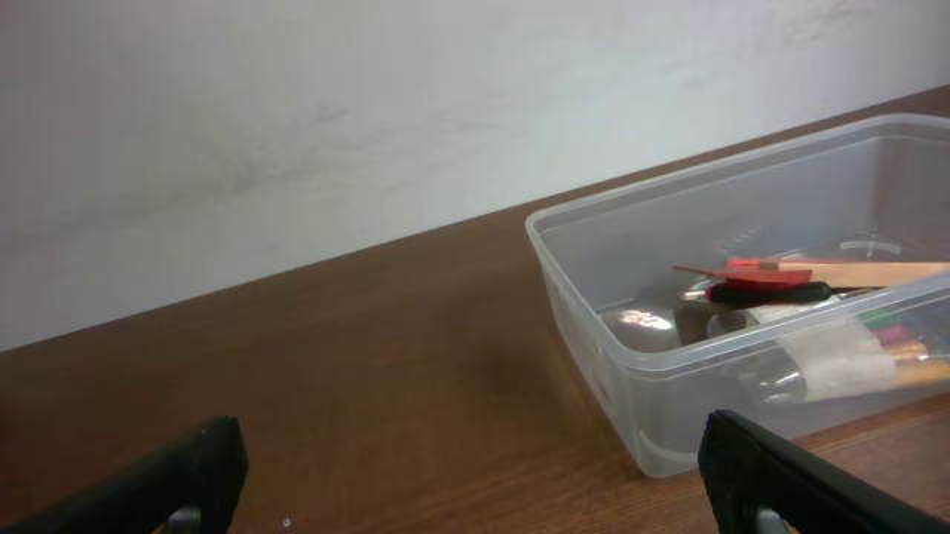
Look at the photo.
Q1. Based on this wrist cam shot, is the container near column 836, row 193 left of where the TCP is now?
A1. no

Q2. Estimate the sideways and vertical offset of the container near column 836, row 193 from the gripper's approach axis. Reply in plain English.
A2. To center the container near column 836, row 193 on the tool axis, the gripper moves 11.7 in right and 1.8 in down.

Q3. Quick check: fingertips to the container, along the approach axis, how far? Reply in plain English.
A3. Counting only the direction the gripper points, the container is ahead of the jaw tips by 12.2 in.

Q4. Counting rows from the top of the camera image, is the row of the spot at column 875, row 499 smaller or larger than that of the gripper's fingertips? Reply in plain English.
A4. The row number is larger for the spot at column 875, row 499.

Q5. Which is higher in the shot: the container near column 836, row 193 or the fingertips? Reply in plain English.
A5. The container near column 836, row 193 is higher in the shot.

